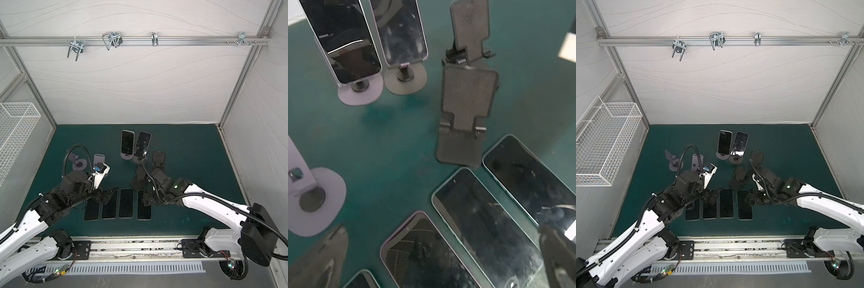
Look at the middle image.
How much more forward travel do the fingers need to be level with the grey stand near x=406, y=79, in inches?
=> 12.4
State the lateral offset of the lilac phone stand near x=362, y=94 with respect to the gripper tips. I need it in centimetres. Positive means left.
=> +14.3
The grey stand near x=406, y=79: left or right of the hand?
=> left
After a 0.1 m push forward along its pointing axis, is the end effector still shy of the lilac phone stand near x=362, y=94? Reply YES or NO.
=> YES
